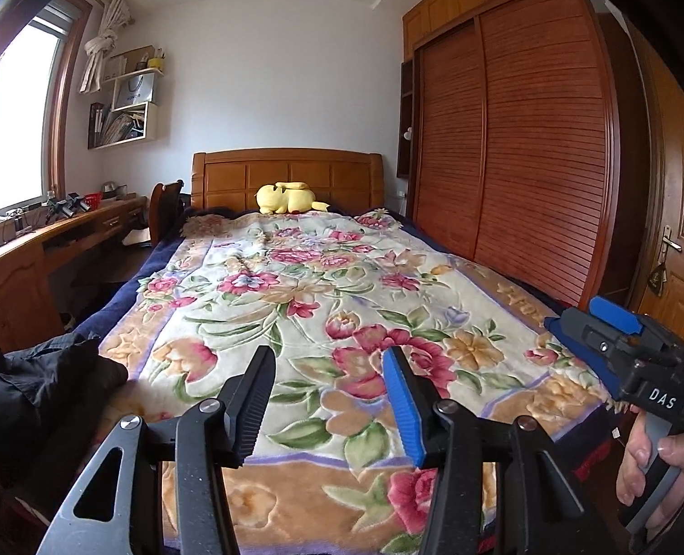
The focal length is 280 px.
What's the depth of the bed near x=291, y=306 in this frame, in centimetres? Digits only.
72.1
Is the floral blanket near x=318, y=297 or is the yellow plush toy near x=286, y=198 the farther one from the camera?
yellow plush toy
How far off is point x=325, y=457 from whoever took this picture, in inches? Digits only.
12.6
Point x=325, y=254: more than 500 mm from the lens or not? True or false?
true
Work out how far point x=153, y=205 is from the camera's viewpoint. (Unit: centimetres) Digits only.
103.8
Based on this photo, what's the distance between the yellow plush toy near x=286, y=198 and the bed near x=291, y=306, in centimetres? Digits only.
106.8
